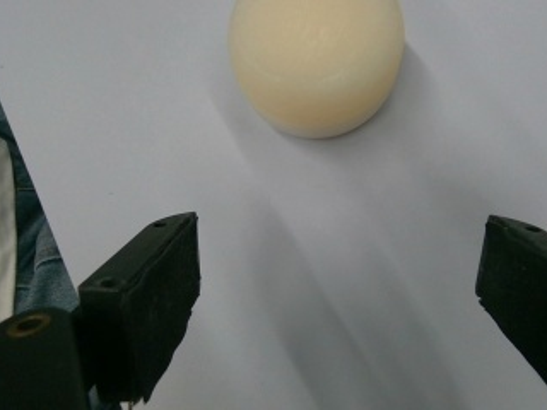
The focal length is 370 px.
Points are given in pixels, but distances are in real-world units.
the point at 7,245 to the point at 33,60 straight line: 14.0 centimeters
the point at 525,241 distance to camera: 7.4 centimeters
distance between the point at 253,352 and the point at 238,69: 10.3 centimeters
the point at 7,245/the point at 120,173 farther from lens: The point at 7,245
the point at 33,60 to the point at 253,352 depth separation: 5.2 centimeters
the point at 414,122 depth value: 15.1 centimeters
